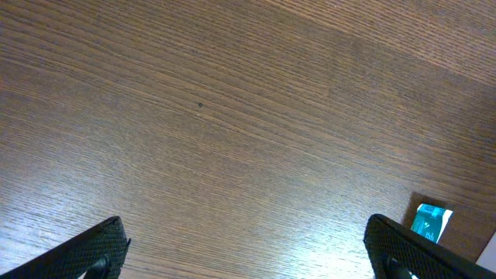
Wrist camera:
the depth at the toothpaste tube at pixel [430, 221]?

23.1 cm

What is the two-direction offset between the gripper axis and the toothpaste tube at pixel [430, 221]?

right: 16.9 cm; down: 9.7 cm

